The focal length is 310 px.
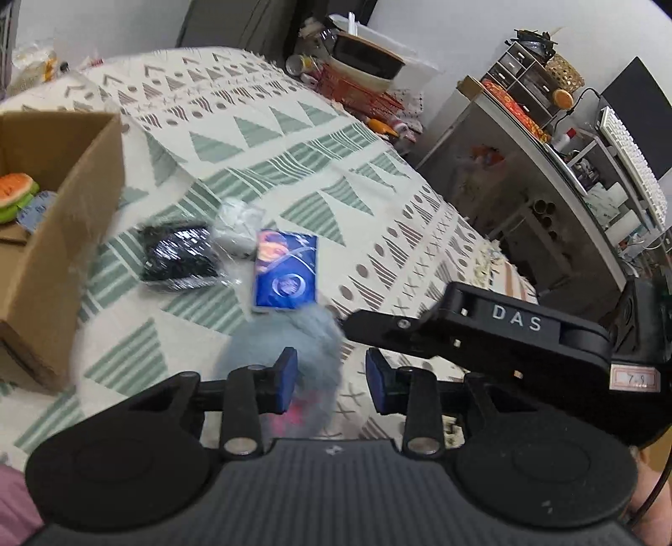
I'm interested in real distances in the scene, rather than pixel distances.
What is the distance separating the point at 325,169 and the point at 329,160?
0.084ft

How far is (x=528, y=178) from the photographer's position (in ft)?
2.373

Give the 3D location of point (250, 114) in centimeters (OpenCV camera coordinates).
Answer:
(-12.4, -25.0, 41.4)

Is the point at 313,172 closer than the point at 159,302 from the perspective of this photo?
No

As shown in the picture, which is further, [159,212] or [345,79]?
[345,79]

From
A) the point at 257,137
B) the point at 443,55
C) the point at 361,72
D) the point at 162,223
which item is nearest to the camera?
the point at 162,223

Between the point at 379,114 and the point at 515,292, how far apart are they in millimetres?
471

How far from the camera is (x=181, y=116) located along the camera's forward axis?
0.350 meters

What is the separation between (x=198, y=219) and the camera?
26.9 centimetres

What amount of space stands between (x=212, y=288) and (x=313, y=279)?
84 mm

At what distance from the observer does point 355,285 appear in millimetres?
324

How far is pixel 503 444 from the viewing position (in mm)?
54

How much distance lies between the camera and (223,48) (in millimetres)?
516

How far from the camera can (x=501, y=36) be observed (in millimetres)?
609

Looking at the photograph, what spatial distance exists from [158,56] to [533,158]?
717mm

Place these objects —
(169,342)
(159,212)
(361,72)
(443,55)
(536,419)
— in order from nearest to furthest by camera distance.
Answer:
(536,419) → (169,342) → (159,212) → (361,72) → (443,55)

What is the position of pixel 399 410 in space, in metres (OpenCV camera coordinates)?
(0.022, 0.044, 0.098)

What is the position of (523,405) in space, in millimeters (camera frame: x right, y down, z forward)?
(54, 36, 72)

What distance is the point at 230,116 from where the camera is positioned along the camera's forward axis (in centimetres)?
39.0

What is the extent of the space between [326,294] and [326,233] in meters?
0.077

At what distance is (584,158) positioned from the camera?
55.0cm

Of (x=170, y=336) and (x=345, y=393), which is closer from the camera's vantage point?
(x=170, y=336)

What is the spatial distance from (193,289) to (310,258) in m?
0.100
